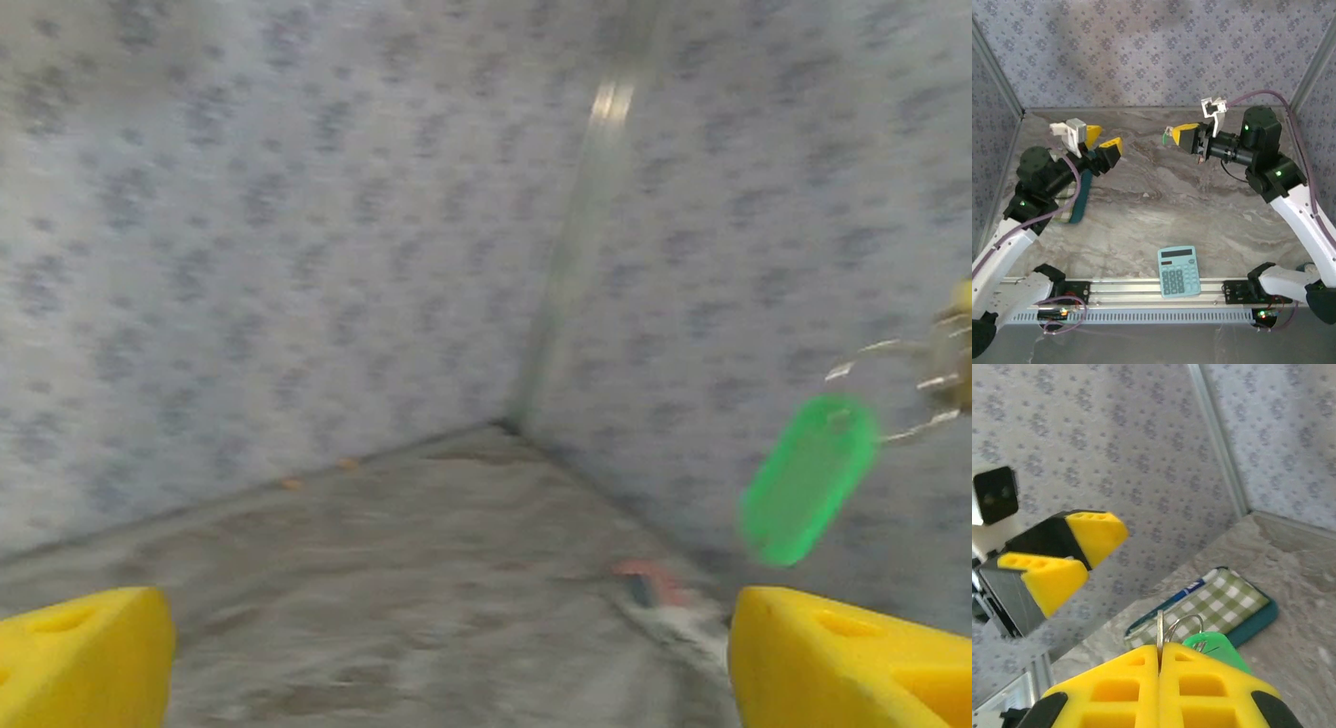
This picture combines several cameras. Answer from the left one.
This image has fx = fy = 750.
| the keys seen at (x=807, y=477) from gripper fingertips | 12.7 centimetres |
